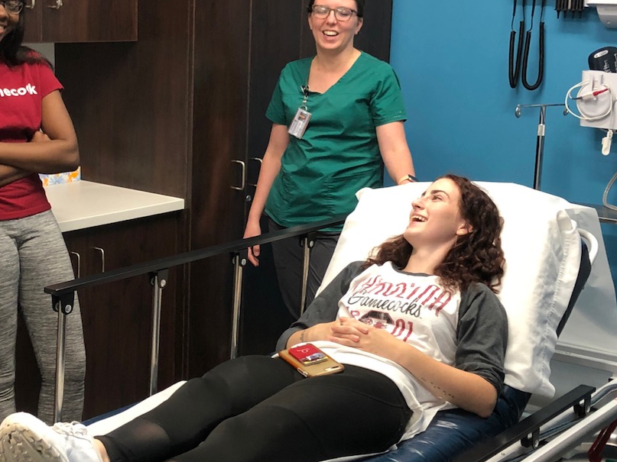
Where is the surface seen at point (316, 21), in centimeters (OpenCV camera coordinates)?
(3, -63, 305)

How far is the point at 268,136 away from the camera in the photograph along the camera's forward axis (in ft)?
11.5

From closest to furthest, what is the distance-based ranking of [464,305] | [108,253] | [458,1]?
[464,305]
[108,253]
[458,1]

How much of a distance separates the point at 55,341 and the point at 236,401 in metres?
0.87

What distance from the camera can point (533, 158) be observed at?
12.2 ft

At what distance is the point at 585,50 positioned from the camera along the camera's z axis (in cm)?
354

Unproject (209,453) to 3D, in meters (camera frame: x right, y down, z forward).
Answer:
(-0.18, 0.40, 1.80)

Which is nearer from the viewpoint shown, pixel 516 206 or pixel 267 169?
pixel 516 206

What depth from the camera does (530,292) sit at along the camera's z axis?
236 centimetres

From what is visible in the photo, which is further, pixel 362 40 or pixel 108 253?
pixel 362 40

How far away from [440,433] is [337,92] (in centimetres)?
128

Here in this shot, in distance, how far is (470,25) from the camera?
380 cm

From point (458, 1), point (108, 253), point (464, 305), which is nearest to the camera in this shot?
point (464, 305)

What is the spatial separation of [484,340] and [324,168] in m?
1.04

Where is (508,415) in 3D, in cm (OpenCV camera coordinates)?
(46, 43, 229)

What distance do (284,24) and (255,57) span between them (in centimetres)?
18

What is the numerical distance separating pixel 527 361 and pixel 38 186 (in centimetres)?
136

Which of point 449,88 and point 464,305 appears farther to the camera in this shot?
point 449,88

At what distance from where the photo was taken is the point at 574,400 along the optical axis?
2168 mm

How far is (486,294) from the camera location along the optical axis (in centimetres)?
231

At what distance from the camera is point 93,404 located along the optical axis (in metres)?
3.20

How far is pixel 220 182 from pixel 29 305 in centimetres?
91

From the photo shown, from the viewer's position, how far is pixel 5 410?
2692 mm
